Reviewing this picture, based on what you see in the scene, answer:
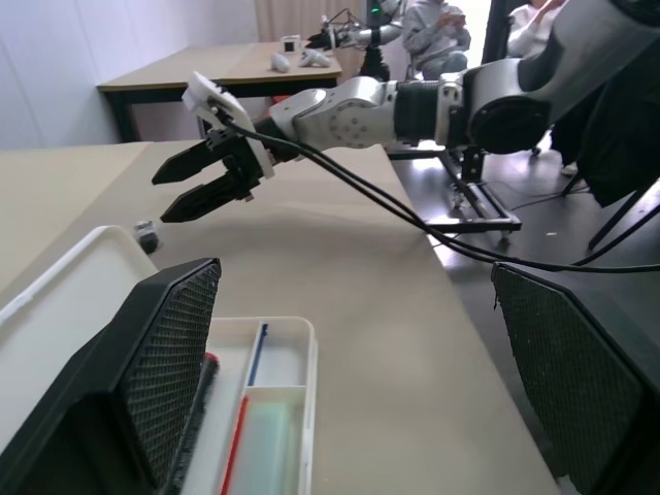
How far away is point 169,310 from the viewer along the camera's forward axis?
7.2 cm

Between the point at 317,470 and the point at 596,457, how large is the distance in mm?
166

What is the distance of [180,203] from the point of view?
399 mm

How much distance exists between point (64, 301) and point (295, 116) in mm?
277

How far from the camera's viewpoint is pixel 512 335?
3.68 inches

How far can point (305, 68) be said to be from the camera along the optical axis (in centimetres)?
121.1

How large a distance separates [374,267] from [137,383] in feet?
1.017

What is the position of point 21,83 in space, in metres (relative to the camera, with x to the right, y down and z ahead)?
(-0.681, -0.372, 0.885)

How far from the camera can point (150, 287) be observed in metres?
0.075

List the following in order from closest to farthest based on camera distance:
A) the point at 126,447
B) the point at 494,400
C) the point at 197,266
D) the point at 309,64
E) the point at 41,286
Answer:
the point at 126,447
the point at 197,266
the point at 41,286
the point at 494,400
the point at 309,64

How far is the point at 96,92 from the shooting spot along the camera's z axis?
114.2 centimetres

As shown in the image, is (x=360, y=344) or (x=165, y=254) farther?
(x=165, y=254)

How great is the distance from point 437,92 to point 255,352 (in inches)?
11.06

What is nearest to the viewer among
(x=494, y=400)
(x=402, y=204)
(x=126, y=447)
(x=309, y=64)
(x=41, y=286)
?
(x=126, y=447)

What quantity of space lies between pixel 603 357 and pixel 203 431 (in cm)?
21.5

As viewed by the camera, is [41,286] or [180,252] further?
[180,252]

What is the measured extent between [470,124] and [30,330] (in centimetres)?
34.7

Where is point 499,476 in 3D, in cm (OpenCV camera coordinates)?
(8.4, 11.2, 19.8)

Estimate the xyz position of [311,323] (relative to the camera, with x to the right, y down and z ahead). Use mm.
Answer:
(-13, 54, 302)

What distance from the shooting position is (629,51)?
28.8 centimetres

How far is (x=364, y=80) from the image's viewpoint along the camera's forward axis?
15.40 inches

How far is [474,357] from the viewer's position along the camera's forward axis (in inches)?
10.57

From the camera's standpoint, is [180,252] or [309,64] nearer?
[180,252]
